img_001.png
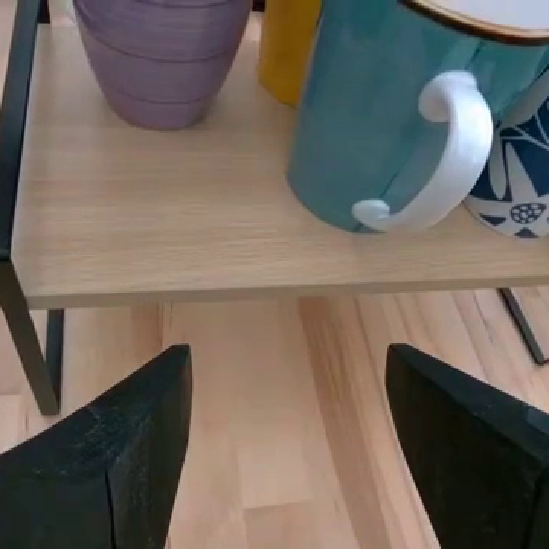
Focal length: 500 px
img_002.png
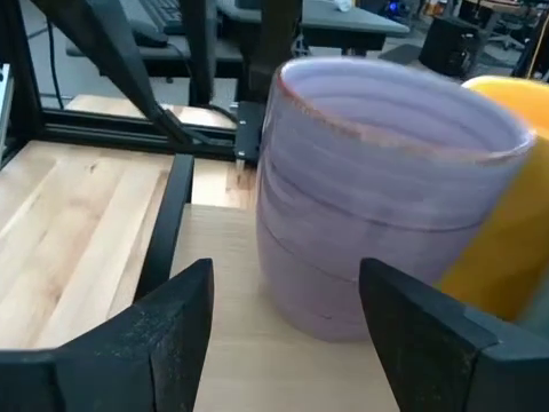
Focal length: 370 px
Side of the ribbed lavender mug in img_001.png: left.
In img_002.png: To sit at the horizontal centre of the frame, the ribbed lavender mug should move left.
